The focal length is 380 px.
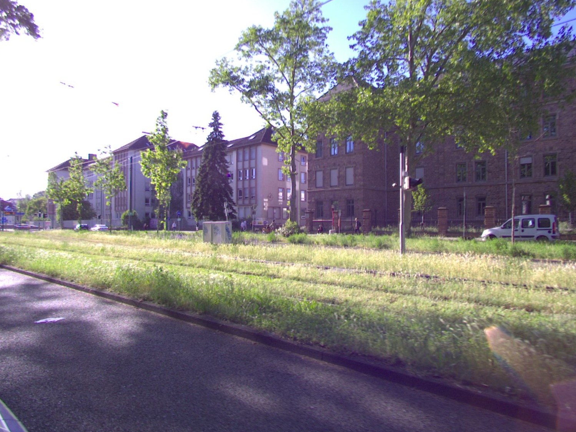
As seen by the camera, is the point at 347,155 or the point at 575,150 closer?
the point at 575,150

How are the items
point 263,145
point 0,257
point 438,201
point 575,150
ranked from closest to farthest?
point 0,257, point 575,150, point 438,201, point 263,145

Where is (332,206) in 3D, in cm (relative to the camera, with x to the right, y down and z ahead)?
(557, -122, 4804)

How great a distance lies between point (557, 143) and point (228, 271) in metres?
38.8

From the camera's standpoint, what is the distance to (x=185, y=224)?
74.6 meters

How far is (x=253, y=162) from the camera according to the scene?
211ft

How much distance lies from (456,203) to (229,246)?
34.1 m

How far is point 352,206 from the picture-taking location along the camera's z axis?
149ft

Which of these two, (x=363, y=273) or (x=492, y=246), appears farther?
(x=492, y=246)

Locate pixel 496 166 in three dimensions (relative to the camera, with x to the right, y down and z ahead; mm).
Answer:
(22146, -5144, 40215)

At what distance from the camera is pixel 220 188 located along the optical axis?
58.0 meters

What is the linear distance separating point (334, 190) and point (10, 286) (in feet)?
132

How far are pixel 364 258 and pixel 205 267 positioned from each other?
16.2ft

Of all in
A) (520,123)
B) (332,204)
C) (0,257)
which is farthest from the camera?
(332,204)

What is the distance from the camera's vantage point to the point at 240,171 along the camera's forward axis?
219 feet

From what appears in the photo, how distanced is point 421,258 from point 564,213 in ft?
111

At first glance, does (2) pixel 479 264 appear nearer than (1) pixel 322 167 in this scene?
Yes

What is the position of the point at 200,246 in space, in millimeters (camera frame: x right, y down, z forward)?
(-4236, 1437, 18730)

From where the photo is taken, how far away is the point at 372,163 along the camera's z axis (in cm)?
4668

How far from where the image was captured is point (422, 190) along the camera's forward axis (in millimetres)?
39037

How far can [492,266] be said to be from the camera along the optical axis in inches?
401

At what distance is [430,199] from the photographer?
3872cm

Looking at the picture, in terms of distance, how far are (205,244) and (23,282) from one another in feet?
29.2
